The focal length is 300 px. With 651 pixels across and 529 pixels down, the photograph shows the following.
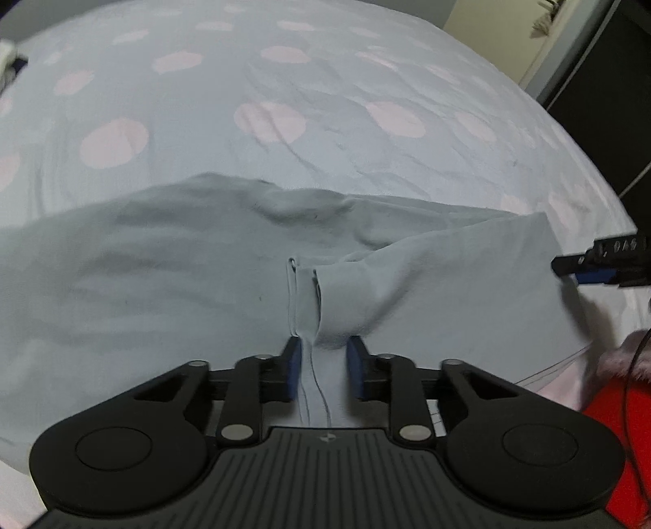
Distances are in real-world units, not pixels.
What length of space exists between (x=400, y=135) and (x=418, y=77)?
0.219m

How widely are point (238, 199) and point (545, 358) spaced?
0.248 meters

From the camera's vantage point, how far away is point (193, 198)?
0.161 metres

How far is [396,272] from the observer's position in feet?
0.550

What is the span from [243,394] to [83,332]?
0.116 meters

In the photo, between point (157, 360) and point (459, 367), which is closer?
point (459, 367)

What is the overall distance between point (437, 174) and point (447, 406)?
0.245 meters

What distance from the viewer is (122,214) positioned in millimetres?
145

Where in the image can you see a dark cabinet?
(602, 73)

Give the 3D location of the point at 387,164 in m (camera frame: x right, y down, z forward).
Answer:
(0.055, -0.095, 0.259)

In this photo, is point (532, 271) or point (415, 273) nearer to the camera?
point (415, 273)

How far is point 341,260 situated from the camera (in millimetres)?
180

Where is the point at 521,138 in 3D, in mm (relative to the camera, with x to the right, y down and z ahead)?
(333, -224, 406)

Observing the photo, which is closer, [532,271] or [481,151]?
[532,271]

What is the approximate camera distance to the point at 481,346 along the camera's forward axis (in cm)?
17.2

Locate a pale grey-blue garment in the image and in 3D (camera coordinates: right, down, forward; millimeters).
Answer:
[163, 265], at (-89, -2, 148)

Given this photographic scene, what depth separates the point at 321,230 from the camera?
187mm

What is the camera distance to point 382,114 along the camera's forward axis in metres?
0.304

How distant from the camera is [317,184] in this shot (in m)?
0.224
